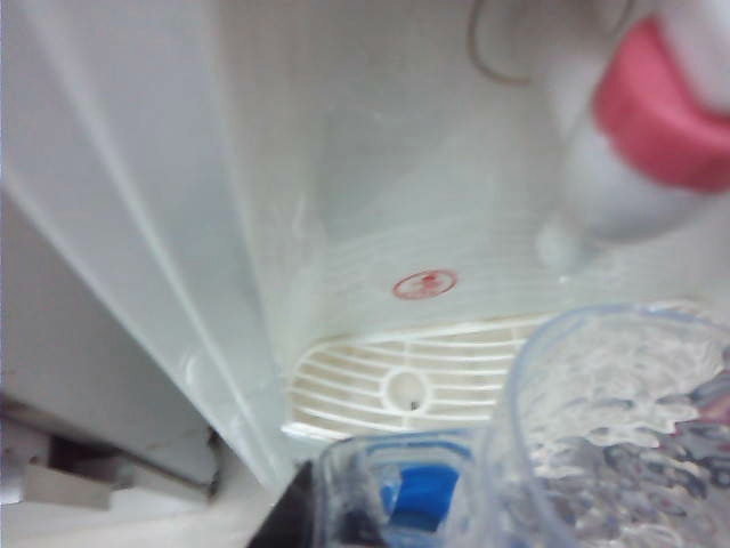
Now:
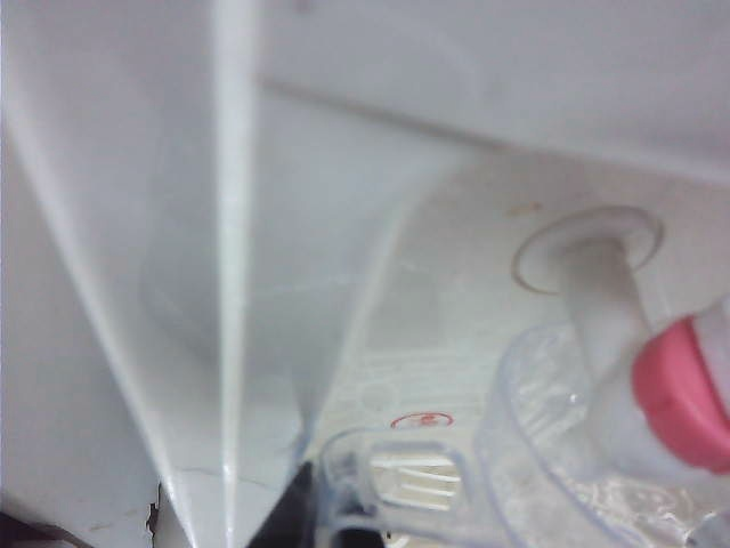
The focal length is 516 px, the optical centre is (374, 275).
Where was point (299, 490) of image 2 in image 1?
on the gripper
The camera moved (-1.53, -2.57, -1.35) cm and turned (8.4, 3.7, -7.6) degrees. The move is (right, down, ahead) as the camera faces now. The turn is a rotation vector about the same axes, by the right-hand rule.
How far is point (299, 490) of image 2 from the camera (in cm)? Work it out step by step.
Match in image 1: it moves with the camera, so can't triangulate
Depth by eye ≈ 8.7 cm
